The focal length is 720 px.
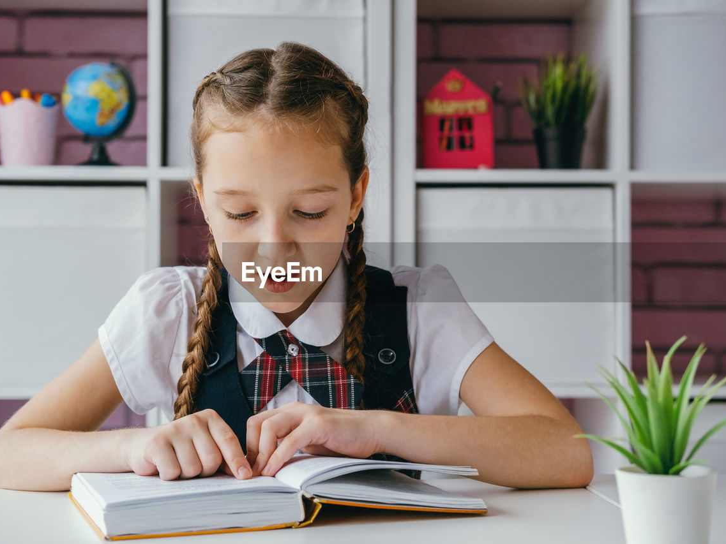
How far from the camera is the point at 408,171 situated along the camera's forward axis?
4.97ft

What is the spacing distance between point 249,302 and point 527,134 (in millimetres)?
1033

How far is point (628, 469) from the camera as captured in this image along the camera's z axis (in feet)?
1.80

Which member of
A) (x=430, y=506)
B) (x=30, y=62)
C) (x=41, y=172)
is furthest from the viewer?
(x=30, y=62)

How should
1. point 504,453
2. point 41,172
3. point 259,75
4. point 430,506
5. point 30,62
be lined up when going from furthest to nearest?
point 30,62 → point 41,172 → point 259,75 → point 504,453 → point 430,506

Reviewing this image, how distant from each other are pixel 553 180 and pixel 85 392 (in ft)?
3.38

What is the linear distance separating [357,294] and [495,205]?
0.57 m

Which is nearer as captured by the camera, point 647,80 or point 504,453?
point 504,453

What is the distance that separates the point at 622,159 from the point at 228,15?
0.89 meters

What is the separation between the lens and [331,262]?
100 cm

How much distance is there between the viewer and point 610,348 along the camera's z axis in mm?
1560

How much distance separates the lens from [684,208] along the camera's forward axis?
1838mm

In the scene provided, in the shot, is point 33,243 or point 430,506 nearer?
point 430,506

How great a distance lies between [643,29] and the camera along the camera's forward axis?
156 cm

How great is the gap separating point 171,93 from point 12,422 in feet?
2.71

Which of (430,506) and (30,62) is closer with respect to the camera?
(430,506)

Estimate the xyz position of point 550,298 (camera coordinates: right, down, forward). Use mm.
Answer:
(398, 56, 1543)

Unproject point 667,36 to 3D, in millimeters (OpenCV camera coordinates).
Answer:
(653, -506, 1567)

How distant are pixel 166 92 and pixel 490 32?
0.82m

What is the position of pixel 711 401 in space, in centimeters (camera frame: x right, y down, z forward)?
(76, 28, 159)

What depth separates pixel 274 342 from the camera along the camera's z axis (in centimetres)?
104

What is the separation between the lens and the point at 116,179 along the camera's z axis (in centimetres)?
148

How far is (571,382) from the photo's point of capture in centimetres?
155
